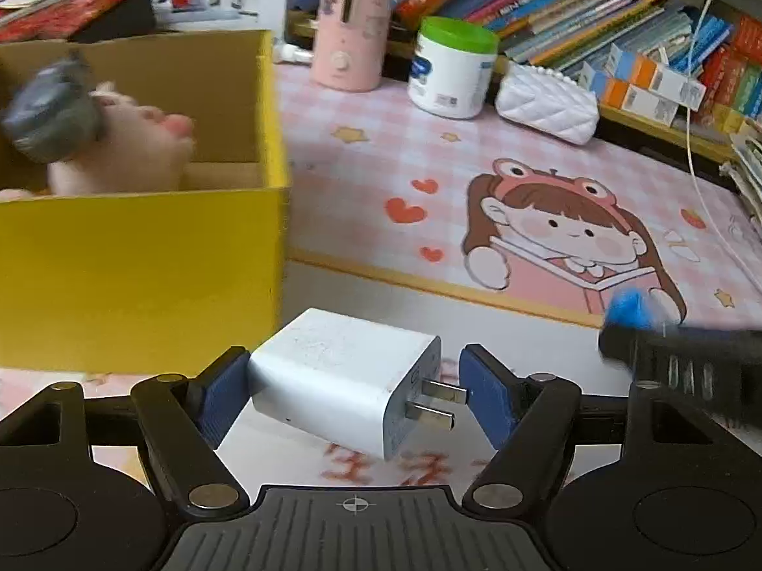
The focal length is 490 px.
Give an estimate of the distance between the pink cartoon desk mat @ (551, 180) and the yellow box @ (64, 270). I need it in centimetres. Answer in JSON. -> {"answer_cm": 44.0}
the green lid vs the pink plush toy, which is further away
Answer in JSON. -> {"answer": "green lid"}
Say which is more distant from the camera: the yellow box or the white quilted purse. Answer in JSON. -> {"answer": "white quilted purse"}
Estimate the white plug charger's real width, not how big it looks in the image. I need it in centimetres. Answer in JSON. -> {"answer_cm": 5.3}
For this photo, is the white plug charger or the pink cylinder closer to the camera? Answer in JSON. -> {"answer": "white plug charger"}
